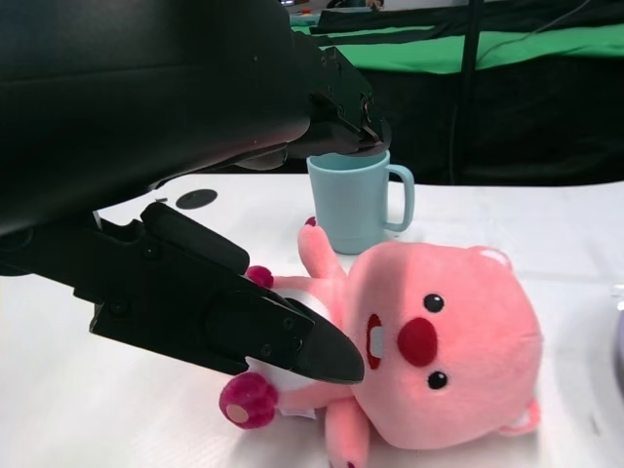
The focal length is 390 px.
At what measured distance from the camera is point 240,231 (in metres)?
0.46

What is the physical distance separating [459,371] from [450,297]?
0.120 ft

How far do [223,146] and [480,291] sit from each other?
170 millimetres

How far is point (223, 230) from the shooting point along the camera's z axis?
463 millimetres

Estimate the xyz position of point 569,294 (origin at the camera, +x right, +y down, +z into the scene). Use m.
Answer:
(0.213, 0.051, 0.323)

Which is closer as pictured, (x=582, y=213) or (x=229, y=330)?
(x=229, y=330)

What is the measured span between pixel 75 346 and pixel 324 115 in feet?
1.06

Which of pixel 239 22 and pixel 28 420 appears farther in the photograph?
pixel 28 420

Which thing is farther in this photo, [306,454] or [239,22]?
[306,454]

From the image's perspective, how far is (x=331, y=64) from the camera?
11.4 centimetres

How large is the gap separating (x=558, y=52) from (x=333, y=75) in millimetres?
733

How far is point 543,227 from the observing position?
1.330ft

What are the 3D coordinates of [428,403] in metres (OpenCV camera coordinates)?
(0.055, 0.084, 0.190)

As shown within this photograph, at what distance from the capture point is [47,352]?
0.32m

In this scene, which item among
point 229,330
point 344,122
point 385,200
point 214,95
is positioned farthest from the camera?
point 385,200

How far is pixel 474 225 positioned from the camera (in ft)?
1.39

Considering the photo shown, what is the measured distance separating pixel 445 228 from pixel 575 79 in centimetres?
47.3

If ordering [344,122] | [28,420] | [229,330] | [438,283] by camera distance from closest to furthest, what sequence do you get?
[229,330]
[344,122]
[438,283]
[28,420]

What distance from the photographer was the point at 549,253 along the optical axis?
1.212 ft

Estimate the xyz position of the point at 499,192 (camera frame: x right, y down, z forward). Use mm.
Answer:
(226, -52, 477)

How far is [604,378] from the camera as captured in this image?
0.838ft

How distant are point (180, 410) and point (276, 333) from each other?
204 millimetres

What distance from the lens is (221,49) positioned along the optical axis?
0.07 m
